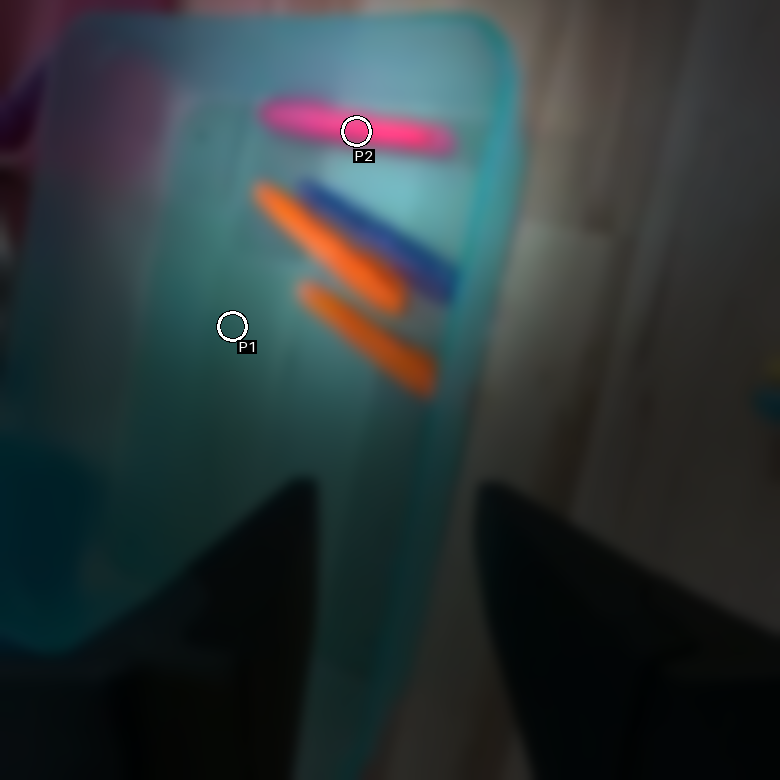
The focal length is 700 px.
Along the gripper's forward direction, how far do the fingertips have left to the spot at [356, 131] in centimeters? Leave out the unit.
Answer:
20.6
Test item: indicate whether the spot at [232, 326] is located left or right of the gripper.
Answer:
left
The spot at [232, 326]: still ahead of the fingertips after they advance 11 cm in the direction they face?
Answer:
Yep
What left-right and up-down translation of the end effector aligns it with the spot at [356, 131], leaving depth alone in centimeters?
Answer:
left: 0.7 / up: 5.9
